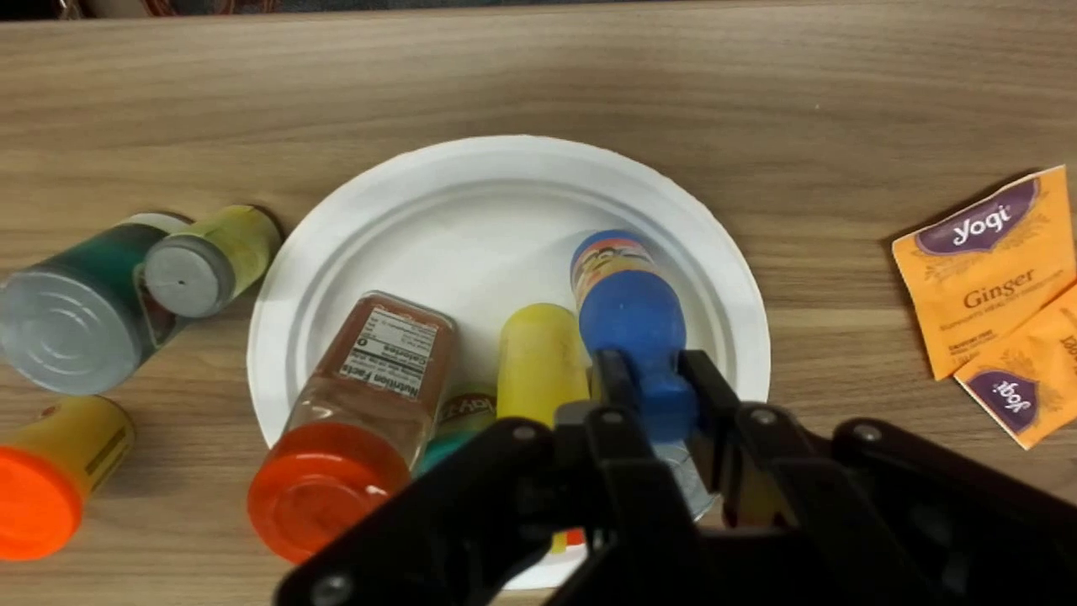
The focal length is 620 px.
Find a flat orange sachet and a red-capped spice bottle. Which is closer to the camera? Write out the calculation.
Flat orange sachet: at (980, 289), depth ≈ 25.8 cm
Red-capped spice bottle: at (392, 348), depth ≈ 22.3 cm
Depths: 22.3 < 25.8
Closer: red-capped spice bottle
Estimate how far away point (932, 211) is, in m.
0.251
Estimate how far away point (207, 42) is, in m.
0.223
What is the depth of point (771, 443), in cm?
11.8
